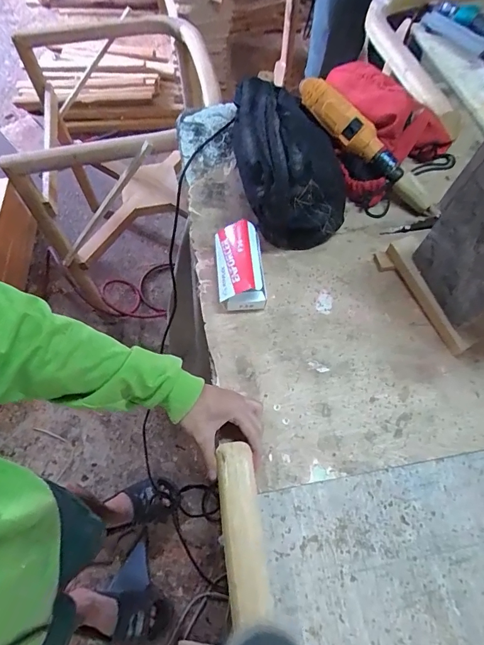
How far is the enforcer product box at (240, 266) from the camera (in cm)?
63.3
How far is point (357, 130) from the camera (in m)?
0.69
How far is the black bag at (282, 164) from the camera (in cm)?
70.3
